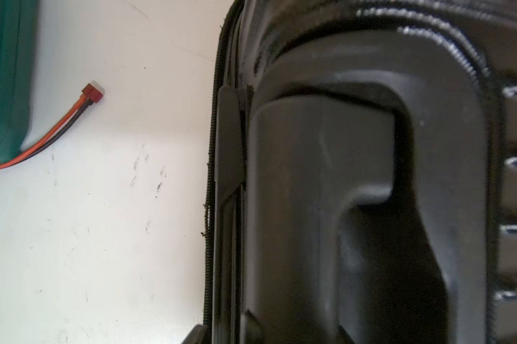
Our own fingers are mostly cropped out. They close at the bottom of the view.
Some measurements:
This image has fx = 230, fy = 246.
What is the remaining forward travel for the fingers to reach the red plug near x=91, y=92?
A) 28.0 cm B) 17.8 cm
B) 17.8 cm
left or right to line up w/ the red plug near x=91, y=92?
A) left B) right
A) left
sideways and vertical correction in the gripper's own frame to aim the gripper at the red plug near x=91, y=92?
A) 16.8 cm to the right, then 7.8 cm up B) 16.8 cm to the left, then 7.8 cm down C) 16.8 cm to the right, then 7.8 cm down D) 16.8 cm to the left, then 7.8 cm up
D) 16.8 cm to the left, then 7.8 cm up
